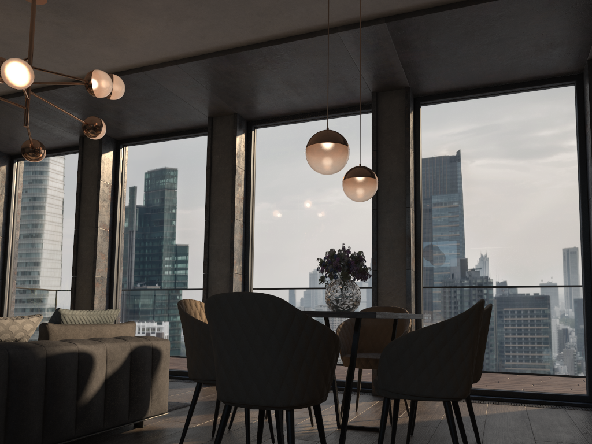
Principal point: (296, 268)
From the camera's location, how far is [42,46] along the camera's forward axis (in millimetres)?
4449

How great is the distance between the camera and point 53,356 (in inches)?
102

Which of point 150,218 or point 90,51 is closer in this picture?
point 90,51

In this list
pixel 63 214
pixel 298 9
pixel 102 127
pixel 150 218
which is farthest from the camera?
pixel 63 214

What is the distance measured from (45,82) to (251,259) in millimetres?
2805

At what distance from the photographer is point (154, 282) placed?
248 inches

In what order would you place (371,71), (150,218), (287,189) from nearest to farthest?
1. (371,71)
2. (287,189)
3. (150,218)

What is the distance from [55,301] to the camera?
6853 mm

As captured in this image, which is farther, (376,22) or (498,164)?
(498,164)

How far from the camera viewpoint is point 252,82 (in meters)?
4.98

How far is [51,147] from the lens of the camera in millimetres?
7016

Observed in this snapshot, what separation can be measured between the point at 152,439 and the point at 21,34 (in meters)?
3.52

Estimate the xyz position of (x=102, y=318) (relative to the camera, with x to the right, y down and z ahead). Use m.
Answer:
(-1.28, 0.33, 3.38)

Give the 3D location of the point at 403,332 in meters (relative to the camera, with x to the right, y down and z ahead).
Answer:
(0.77, 0.45, 3.63)

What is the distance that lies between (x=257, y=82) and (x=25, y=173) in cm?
420

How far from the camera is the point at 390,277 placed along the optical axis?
494 centimetres

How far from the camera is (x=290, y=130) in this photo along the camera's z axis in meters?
5.78

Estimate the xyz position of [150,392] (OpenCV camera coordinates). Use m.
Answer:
(-0.94, 0.80, 3.30)

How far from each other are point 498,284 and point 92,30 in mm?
4204

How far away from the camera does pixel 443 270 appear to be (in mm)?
5025

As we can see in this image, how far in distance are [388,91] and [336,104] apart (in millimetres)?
603

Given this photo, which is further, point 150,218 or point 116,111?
point 150,218

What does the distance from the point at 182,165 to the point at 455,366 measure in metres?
4.88
